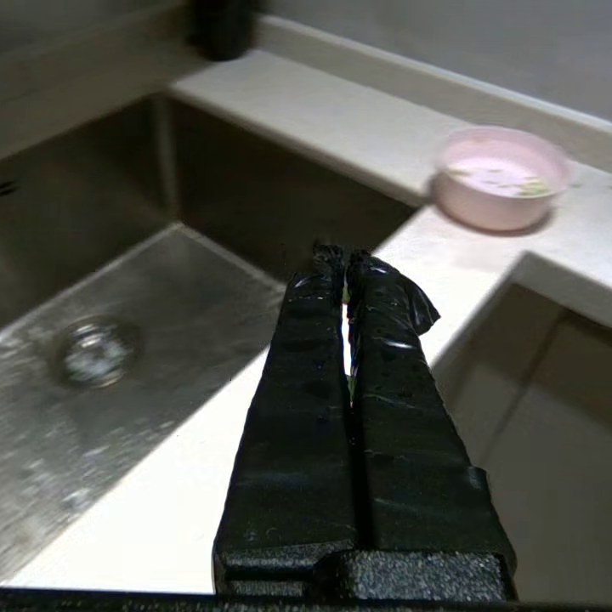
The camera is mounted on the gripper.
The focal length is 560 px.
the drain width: 10 centimetres
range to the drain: 69 centimetres
